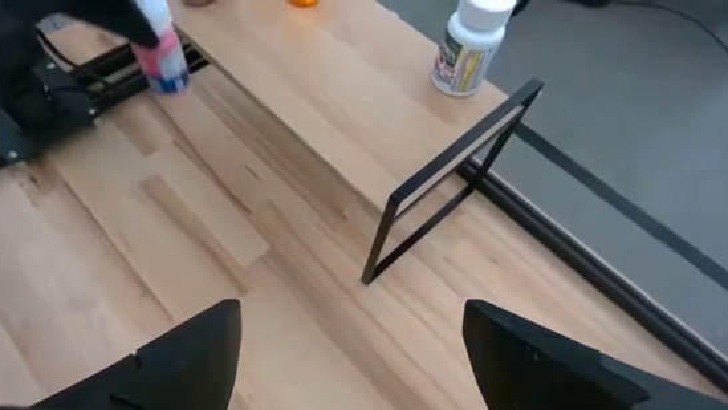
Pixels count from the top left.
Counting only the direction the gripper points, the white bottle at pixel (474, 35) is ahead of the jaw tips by 32.0 cm.
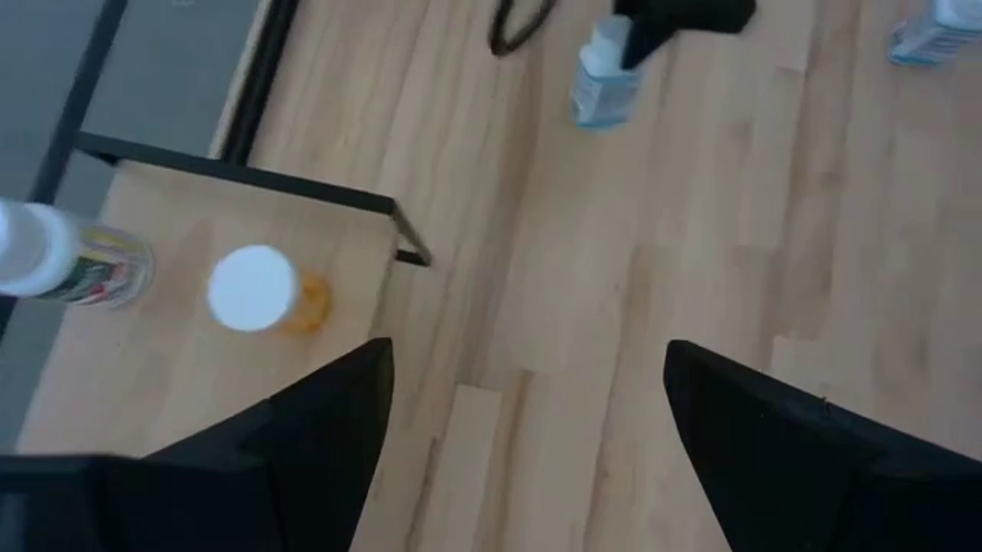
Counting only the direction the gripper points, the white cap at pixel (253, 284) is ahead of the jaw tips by 13.7 cm.
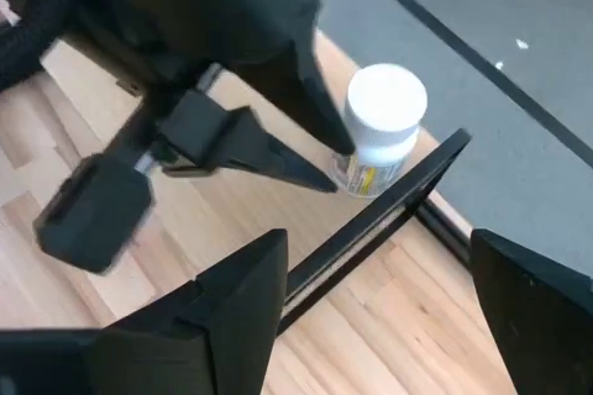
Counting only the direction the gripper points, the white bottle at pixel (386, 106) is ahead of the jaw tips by 12.1 cm.
